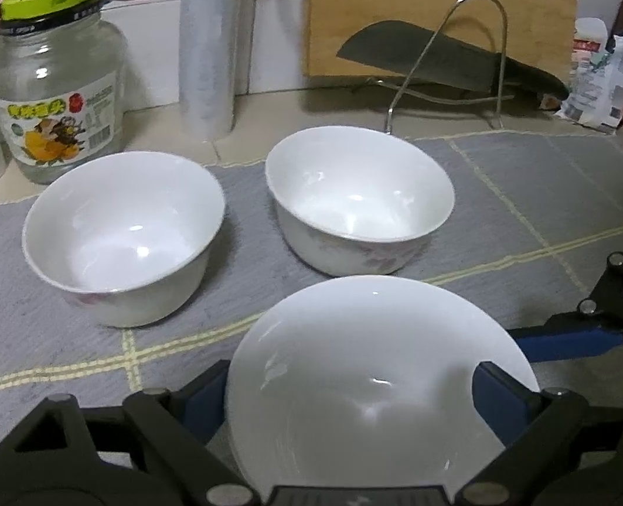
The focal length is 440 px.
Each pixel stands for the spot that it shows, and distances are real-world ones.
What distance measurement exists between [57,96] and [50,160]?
0.055m

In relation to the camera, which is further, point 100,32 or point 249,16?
point 249,16

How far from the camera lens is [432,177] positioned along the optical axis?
26.3cm

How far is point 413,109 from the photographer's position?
1.473 feet

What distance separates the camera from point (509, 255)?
29.2 centimetres

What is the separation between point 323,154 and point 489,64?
9.35 inches

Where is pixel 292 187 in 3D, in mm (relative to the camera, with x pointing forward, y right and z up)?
(271, -12, 41)

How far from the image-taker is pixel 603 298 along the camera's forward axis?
0.142 meters

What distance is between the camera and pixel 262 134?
1.228 feet

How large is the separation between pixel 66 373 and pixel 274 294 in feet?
0.406

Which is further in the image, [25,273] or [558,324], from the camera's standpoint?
[25,273]

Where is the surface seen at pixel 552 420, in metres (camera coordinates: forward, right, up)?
(0.077, 0.050, -0.035)

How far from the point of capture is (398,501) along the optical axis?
0.054m

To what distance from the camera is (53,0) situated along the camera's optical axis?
20.9 centimetres

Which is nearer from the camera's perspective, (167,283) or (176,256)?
(167,283)

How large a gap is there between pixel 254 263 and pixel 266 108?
0.213 metres

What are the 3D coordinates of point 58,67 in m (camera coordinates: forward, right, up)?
(0.238, -0.173, 0.124)

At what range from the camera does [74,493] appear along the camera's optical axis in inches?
2.12

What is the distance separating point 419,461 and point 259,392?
71 millimetres

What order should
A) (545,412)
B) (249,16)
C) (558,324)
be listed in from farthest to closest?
(249,16), (558,324), (545,412)

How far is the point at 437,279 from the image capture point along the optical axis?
10.53 inches

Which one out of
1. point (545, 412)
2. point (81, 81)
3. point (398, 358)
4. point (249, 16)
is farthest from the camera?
point (249, 16)

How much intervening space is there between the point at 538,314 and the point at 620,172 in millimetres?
318
